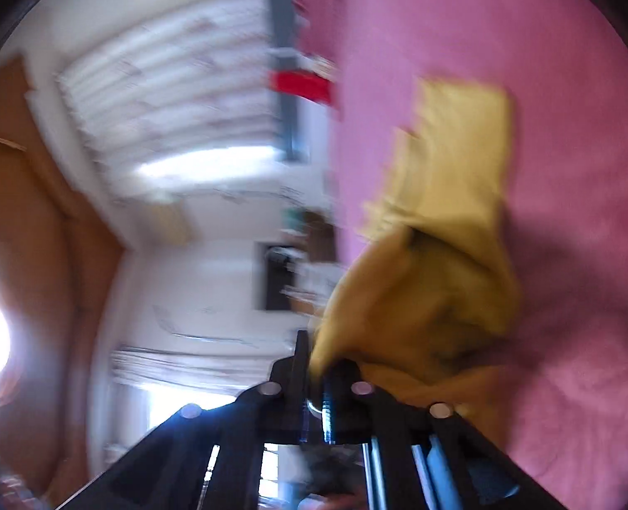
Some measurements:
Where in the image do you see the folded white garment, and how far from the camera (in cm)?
I don't see a folded white garment.
For this image, determine the depth of the point at 314,111. Tell me briefly.
167 cm, roughly.
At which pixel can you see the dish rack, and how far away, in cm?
I can't find the dish rack in this picture.
